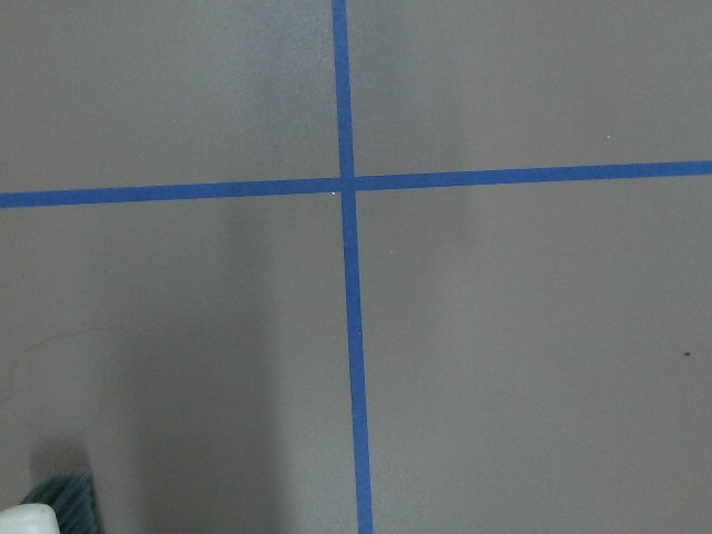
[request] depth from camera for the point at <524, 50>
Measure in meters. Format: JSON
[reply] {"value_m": 0.361}
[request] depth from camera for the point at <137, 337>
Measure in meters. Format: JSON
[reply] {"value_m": 0.342}
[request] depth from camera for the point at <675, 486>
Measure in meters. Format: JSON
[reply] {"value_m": 0.350}
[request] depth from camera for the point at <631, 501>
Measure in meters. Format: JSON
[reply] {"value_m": 0.349}
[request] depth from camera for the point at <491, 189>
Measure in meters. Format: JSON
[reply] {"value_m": 0.356}
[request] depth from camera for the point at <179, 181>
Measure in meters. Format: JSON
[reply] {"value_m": 0.348}
